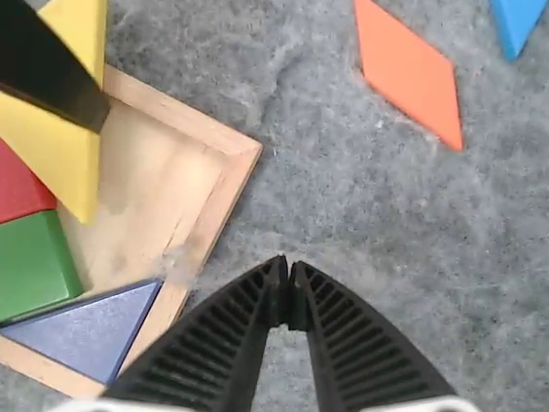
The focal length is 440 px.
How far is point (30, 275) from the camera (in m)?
0.173
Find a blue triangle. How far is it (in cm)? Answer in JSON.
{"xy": [515, 2], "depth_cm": 17.9}
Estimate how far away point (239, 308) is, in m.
0.108
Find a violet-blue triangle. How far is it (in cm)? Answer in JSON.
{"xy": [92, 327], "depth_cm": 17.6}
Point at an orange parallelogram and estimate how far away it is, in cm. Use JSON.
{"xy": [409, 64], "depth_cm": 17.7}
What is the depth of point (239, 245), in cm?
18.4
